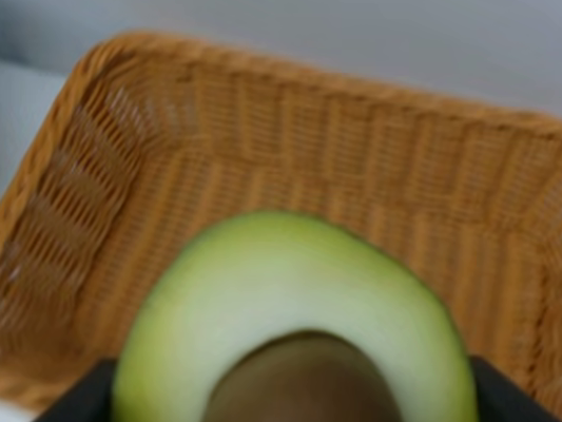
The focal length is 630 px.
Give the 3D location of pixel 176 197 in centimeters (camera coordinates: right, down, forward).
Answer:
(-5.9, -0.7, 35.6)

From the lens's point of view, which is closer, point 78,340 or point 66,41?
point 78,340

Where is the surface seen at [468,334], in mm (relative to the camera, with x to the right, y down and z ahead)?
(94, 62, 319)

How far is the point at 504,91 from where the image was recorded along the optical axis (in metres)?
0.323

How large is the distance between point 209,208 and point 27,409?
0.257 metres

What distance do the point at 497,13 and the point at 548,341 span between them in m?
0.157

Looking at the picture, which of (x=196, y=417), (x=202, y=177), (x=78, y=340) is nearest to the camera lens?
(x=196, y=417)

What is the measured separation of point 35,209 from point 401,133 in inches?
7.25

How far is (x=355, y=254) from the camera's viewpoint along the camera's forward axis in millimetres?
100

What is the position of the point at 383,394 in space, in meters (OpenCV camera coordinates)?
(0.014, 0.025, 0.088)

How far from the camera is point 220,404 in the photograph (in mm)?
86

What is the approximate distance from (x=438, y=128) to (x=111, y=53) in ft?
0.565

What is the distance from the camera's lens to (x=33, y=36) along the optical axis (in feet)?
1.275

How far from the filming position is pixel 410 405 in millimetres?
93

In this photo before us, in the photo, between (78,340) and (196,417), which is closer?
(196,417)

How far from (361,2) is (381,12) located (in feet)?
0.034

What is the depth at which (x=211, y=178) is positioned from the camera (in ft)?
1.188

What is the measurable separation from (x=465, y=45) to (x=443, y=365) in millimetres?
241

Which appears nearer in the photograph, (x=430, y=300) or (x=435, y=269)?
(x=430, y=300)

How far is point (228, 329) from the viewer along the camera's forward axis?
0.092m

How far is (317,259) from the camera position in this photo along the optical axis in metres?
0.097

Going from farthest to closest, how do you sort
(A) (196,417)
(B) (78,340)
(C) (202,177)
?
1. (C) (202,177)
2. (B) (78,340)
3. (A) (196,417)

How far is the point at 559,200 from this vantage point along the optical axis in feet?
1.085
